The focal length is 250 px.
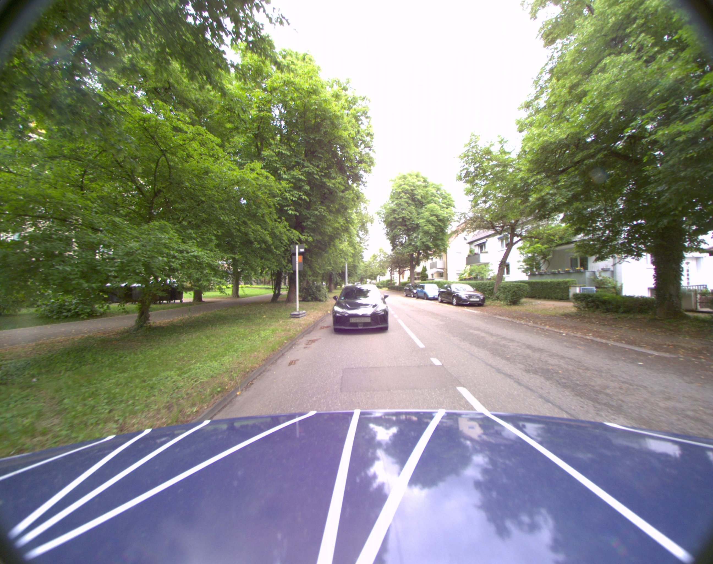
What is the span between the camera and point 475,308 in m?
15.6

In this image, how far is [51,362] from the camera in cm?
480

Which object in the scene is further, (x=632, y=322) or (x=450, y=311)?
(x=450, y=311)

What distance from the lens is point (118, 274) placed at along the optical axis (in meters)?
3.77

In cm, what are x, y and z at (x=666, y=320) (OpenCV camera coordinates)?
(934, 109, 758)

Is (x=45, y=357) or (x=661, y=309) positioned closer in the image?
(x=45, y=357)

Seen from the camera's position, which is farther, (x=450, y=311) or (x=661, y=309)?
(x=450, y=311)

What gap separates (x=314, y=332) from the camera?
29.5ft

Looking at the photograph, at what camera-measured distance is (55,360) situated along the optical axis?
5.01 m

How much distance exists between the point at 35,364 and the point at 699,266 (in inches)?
1173

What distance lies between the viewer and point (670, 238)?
7.43 meters

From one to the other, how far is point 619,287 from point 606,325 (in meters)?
10.3

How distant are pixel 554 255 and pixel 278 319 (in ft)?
71.9

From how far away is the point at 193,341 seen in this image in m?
6.67

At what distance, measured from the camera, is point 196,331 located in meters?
8.05

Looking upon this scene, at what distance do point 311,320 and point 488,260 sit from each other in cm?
2533

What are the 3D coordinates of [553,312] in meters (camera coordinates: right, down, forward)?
(9.53, 1.37, 12.23)

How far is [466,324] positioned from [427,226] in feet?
73.7

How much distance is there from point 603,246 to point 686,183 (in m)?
7.03

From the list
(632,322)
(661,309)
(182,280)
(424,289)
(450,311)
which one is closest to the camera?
(182,280)

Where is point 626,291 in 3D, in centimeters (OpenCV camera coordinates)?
(1643, 43, 1533)

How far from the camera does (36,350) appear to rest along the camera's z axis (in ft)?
18.6

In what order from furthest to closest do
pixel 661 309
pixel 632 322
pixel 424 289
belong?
1. pixel 424 289
2. pixel 632 322
3. pixel 661 309
